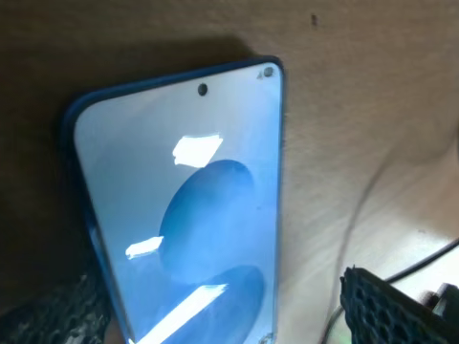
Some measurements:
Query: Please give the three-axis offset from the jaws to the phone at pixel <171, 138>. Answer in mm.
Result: Reaching the phone at pixel <171, 138> means the fingers travel 16 mm left, 42 mm up and 12 mm forward.
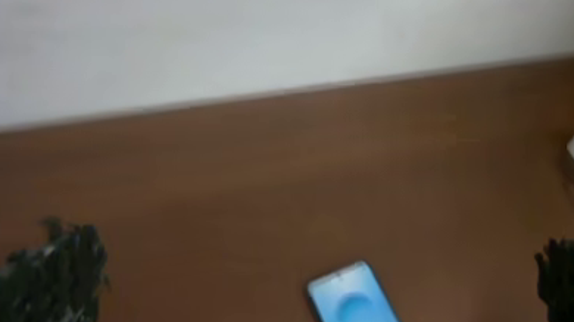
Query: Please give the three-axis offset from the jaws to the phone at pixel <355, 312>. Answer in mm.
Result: Reaching the phone at pixel <355, 312> means the fingers travel 24 mm right, 346 mm down and 269 mm forward.
